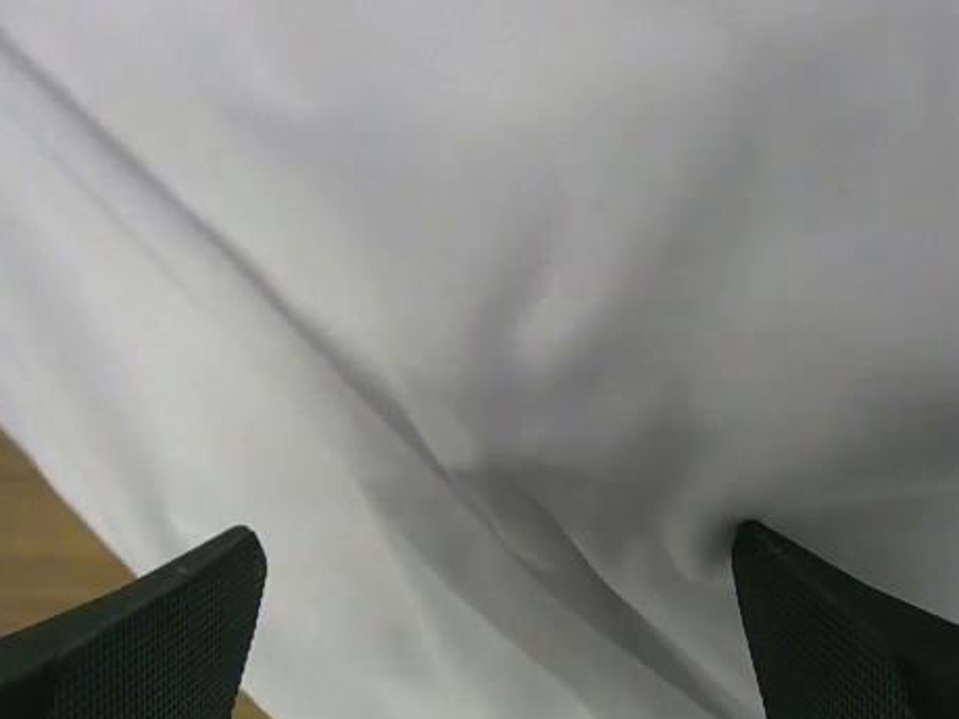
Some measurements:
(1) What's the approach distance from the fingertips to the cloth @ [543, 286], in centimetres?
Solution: approximately 3.6 centimeters
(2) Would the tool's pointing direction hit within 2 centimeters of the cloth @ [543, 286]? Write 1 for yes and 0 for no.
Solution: 0
